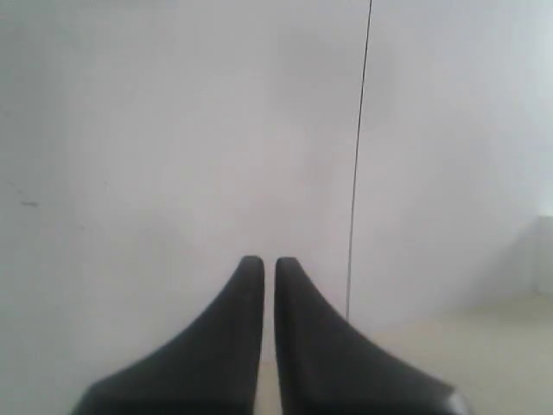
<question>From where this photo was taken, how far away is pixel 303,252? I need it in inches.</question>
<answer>29.2 inches.</answer>
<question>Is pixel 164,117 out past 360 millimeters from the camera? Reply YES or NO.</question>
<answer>YES.</answer>
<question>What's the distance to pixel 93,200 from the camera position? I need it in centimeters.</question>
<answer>54.1 centimeters.</answer>
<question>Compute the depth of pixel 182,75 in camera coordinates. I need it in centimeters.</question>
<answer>57.8 centimeters.</answer>
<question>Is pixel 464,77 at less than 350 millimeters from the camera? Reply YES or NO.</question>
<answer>NO.</answer>
